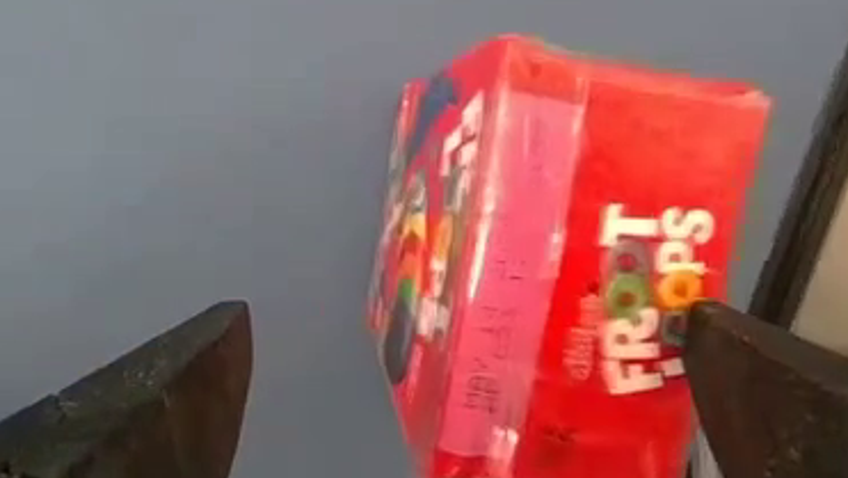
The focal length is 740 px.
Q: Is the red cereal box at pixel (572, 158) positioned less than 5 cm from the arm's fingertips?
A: yes
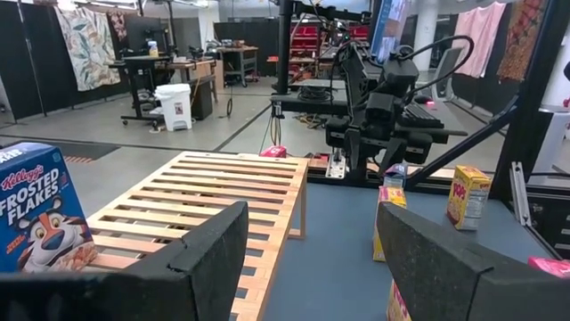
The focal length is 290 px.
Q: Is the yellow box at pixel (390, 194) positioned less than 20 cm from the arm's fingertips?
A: no
